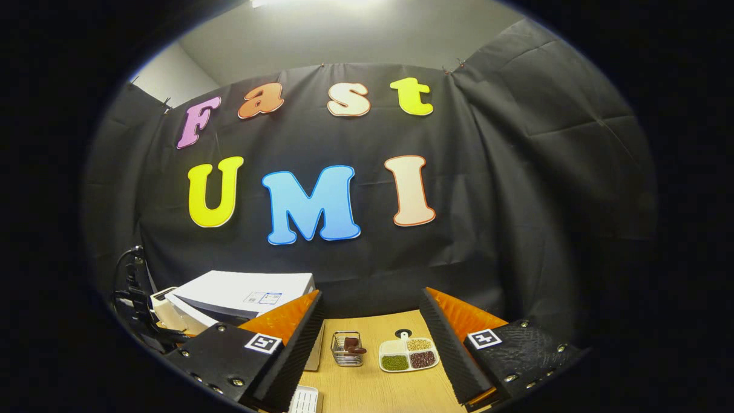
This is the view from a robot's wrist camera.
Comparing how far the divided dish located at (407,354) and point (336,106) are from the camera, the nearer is the divided dish located at (407,354).
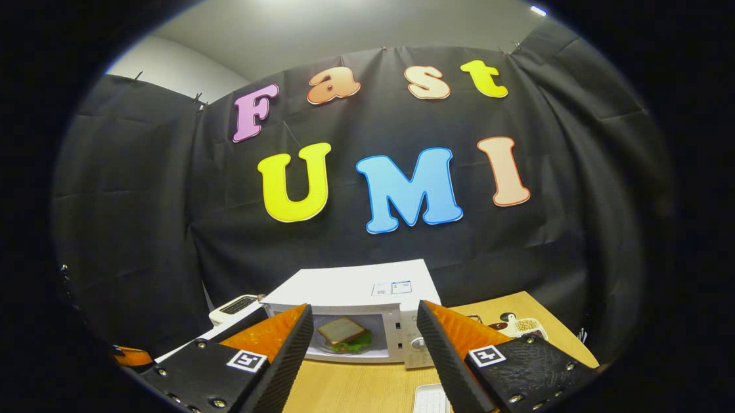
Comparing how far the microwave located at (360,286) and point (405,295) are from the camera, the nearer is point (405,295).
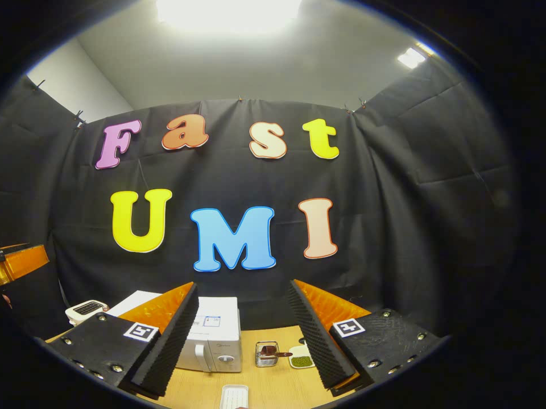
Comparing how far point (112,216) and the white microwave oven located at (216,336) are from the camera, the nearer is the white microwave oven located at (216,336).
